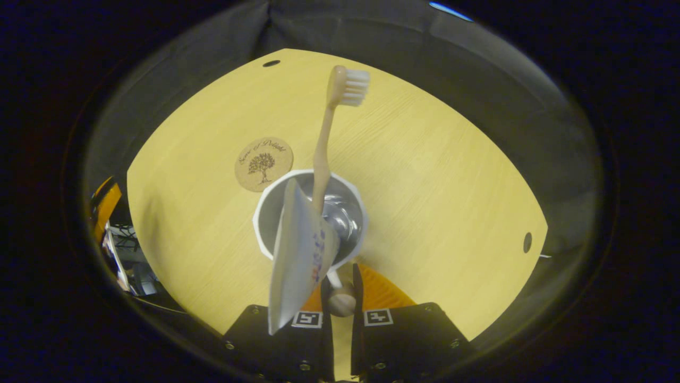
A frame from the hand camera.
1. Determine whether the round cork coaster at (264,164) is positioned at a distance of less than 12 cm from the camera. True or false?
False.
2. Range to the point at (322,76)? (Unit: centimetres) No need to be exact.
30 cm.
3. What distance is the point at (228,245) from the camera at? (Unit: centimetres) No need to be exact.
I'd estimate 22 cm.
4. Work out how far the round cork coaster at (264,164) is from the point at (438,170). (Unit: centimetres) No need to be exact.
Around 28 cm, point to point.
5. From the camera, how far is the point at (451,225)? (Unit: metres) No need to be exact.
0.22 m from the camera.
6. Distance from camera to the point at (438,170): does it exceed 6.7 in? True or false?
True.
